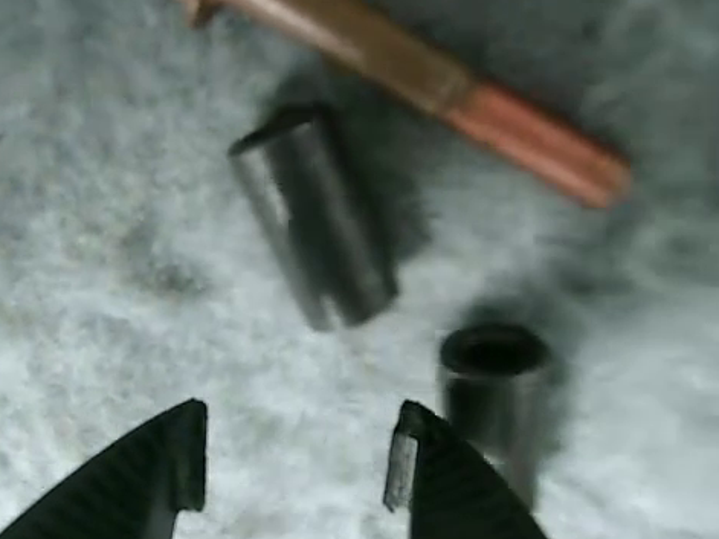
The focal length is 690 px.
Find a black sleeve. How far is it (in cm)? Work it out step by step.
Position in the image: (318, 217)
Edges: (268, 240), (368, 192)
Apparent span = √((368 − 268)² + (240 − 192)²) = 111 px
Real span ≈ 1.8 cm
Depth = focal length × real span ÷ apparent span = 690 × 1.8 ÷ 111 = 11.2 cm
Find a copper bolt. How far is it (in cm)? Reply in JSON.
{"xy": [386, 64], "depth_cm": 9.9}
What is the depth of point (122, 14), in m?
0.114
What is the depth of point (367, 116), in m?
0.112
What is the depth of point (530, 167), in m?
0.103
